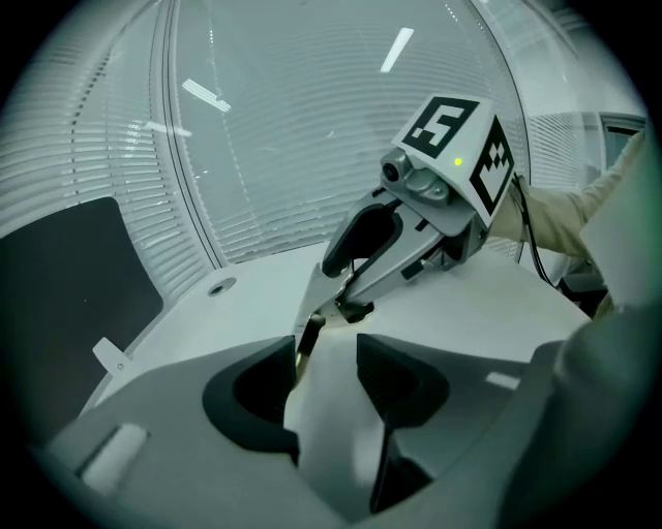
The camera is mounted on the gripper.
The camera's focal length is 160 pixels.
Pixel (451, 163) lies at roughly 7 cm from the camera.
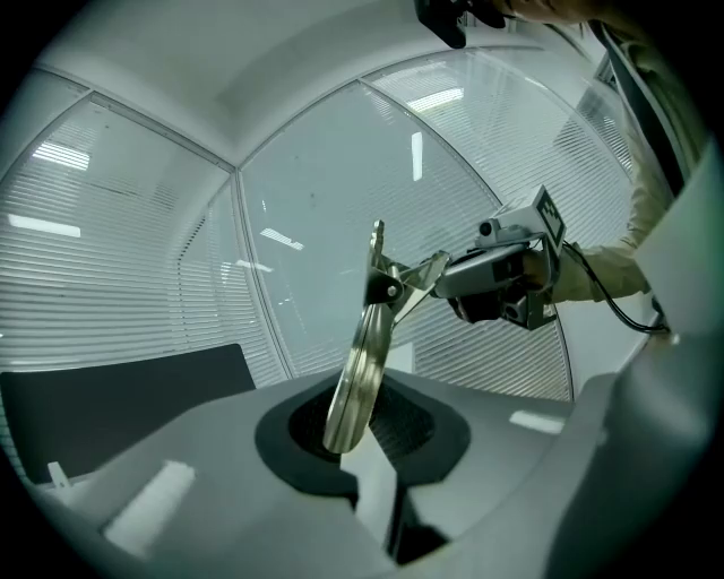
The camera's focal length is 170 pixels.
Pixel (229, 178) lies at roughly 110 cm from the camera.
